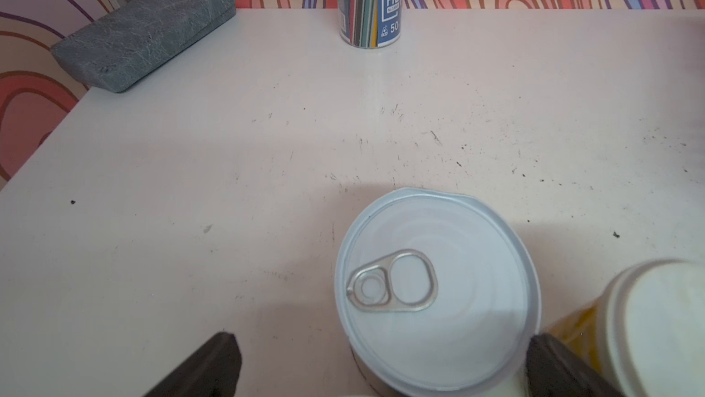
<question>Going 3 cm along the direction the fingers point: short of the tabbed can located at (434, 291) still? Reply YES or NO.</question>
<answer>NO</answer>
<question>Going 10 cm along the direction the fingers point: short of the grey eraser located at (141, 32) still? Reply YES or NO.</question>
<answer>YES</answer>
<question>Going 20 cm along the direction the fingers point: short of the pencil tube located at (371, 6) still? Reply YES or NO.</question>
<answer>YES</answer>
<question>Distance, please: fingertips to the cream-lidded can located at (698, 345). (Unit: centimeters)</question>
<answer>9.3</answer>
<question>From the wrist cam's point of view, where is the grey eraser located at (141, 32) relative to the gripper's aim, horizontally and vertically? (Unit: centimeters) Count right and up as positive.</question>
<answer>[-22.1, 7.3]</answer>
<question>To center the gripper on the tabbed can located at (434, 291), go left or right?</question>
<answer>right</answer>
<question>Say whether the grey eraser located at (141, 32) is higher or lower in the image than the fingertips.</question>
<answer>higher</answer>
